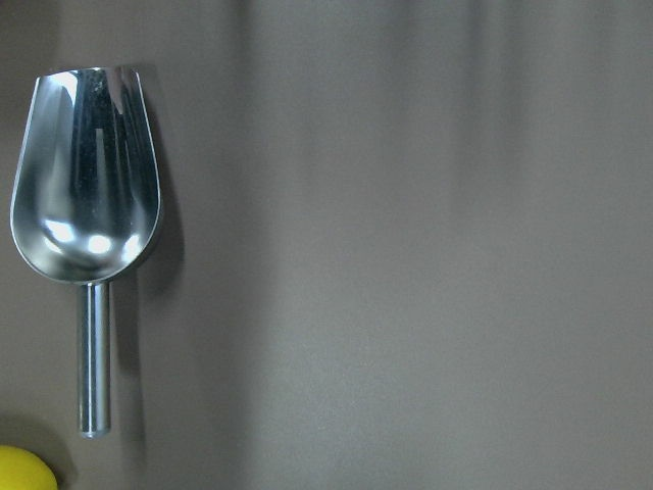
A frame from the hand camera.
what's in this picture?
A shiny metal scoop lies on a plain grey-brown surface, with part of a yellow object showing at the bottom-left corner.

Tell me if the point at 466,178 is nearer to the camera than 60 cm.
yes

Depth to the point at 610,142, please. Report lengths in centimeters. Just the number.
31.1

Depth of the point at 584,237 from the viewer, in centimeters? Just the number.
31.8

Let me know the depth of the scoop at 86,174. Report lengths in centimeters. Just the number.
30.8

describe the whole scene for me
A polished metal scoop lies on the left side of a plain grey-brown surface, with its handle pointing toward the bottom of the frame. A rounded yellow object is partly cut off at the bottom-left corner. The rest of the surface is empty, with soft shadows across it.

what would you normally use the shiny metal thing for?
Scooping ice or dry goods

